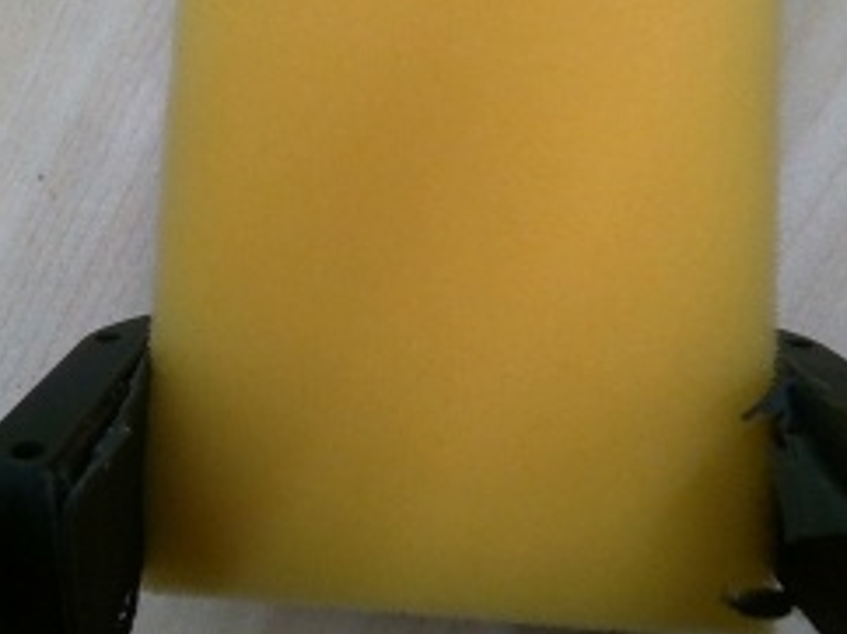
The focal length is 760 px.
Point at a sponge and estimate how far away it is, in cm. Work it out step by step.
Pixel: (463, 306)
Endpoints: (159, 260), (771, 270)
Size in the image = √((771 - 159)² + (270 - 260)²) = 612 px
Actual size ≈ 6.8 cm
Distance from the camera = focal length · actual size / size in the image = 760 · 6.8 / 612 = 8.4 cm
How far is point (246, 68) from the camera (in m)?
0.084
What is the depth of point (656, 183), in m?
0.081
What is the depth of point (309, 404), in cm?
8.1
